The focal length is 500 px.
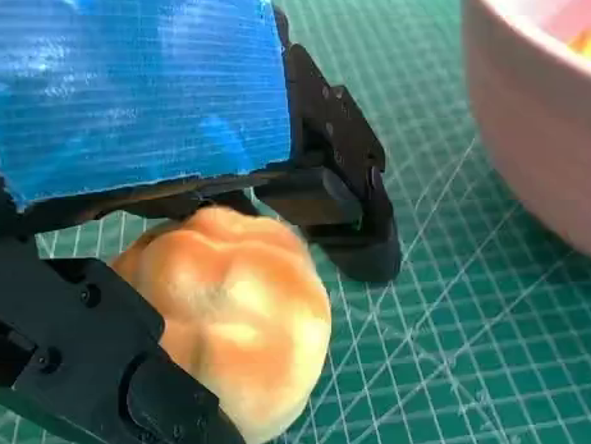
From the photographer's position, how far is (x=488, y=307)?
0.182 m

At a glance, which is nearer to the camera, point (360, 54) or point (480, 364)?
point (480, 364)

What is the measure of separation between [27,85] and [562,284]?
7.48 inches

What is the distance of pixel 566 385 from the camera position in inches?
6.34

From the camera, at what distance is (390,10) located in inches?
13.51

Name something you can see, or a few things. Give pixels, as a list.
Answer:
- round bread (233, 319)

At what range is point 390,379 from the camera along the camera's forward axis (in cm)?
16.5

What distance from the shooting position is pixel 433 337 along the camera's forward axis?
17.5 cm

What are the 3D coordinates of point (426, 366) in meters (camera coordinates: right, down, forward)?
(0.044, 0.049, 0.168)

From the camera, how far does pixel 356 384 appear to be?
0.164m

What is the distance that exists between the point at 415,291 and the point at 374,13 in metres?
0.225

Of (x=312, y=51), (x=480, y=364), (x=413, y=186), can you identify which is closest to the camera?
(x=480, y=364)

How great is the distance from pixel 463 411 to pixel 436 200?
0.312 ft

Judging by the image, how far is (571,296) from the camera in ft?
0.605

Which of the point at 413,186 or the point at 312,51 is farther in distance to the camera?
the point at 312,51

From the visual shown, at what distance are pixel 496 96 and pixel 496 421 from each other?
0.098 metres

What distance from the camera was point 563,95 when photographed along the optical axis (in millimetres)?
118

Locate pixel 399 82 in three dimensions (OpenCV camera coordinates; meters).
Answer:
(0.058, -0.078, 0.285)
